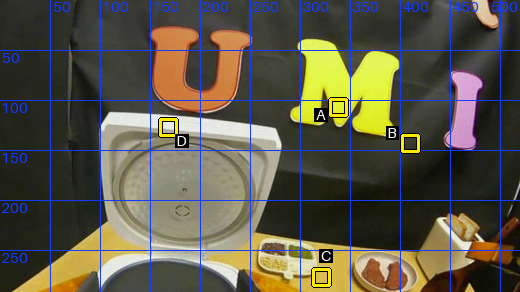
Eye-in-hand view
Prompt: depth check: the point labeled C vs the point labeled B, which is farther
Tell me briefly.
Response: The point labeled B is further.

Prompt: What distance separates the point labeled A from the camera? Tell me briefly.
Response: Roughly 33.9 inches from the viewpoint.

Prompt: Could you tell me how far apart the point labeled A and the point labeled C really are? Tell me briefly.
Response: My estimate is 21.1 inches.

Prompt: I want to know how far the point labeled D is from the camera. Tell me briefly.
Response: That's 12.6 inches.

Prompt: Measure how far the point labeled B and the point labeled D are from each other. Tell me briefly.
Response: It's about 32.4 inches.

